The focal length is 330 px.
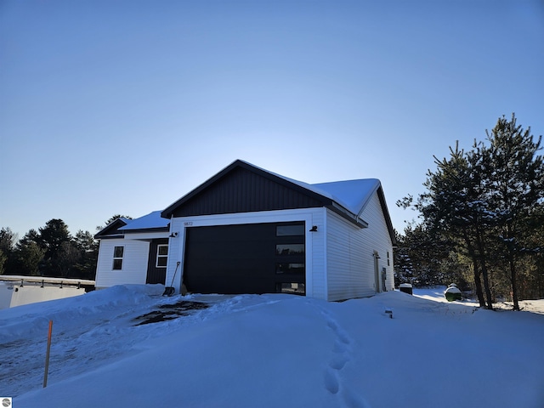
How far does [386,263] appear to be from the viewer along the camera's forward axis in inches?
826

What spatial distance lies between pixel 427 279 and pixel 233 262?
26693 millimetres

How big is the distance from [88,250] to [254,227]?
139ft

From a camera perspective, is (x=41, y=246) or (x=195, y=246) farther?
(x=41, y=246)

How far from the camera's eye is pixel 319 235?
34.2 ft

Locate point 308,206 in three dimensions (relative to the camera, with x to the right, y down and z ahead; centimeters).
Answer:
(117, 10, 1076)

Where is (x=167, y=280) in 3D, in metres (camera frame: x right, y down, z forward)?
(-3.95, 2.92, 12.62)

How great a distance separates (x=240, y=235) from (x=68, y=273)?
1580 inches

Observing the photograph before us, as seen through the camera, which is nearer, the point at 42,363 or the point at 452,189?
the point at 42,363

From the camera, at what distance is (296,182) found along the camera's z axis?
36.3ft

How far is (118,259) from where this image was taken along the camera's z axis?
18.2 meters

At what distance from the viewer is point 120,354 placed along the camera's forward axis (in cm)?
495

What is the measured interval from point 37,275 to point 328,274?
42165mm

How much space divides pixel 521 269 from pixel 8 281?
25738 mm

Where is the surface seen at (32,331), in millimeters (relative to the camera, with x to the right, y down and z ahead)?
(-5072, 2712, 7059)

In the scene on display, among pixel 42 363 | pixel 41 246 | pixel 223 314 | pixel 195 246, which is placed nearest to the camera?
pixel 42 363

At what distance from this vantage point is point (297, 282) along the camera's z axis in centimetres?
1053

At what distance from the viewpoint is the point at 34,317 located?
7719 millimetres

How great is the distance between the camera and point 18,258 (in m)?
37.5

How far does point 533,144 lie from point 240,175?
9442mm

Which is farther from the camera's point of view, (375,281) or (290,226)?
(375,281)

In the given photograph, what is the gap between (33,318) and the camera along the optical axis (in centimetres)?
760

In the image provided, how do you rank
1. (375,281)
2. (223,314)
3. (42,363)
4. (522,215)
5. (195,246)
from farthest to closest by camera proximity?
(375,281) → (195,246) → (522,215) → (223,314) → (42,363)
